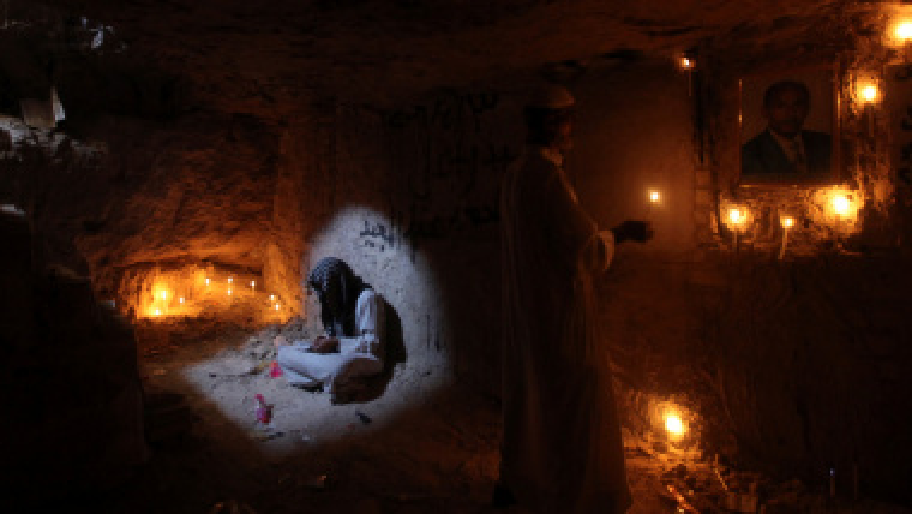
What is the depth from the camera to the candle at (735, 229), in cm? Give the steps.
Edges: (732, 207), (737, 250)
Physical size across the view ≈ 28.9 cm
Apparent size = √((737 - 732)² + (250 - 207)²) = 43 px
Focal length ≈ 540 px
Distance from the camera = focal length · physical size / apparent size = 540 · 28.9 / 43 = 362.9 cm
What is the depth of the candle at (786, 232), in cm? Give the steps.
Edges: (785, 215), (782, 260)
Physical size across the view ≈ 27.9 cm
Apparent size = √((785 - 782)² + (260 - 215)²) = 45 px
Distance from the camera = focal length · physical size / apparent size = 540 · 27.9 / 45 = 334.8 cm
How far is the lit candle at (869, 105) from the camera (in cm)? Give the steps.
Edges: (871, 82), (871, 140)
Physical size across the view ≈ 33.4 cm
Apparent size = 140 - 82 = 58 px
Distance from the camera = focal length · physical size / apparent size = 540 · 33.4 / 58 = 311.0 cm
